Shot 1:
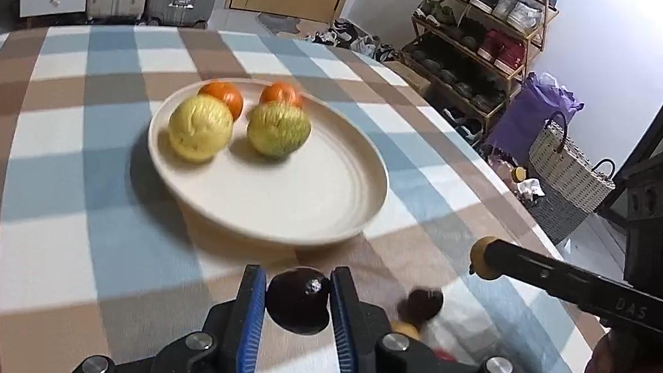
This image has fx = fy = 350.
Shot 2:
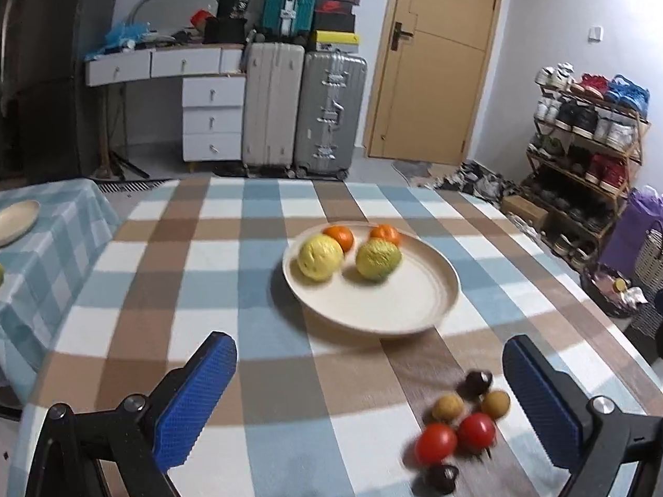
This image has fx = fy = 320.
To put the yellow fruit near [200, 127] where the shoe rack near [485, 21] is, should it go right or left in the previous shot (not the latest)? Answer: Right
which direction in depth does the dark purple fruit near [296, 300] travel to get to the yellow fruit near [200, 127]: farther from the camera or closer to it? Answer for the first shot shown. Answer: Farther
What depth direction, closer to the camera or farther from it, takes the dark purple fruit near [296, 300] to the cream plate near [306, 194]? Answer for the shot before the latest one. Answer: Farther
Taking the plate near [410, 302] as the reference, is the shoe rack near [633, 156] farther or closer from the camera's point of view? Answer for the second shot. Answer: Farther
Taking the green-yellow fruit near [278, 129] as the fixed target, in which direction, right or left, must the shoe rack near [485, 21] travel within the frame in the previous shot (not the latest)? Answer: Left
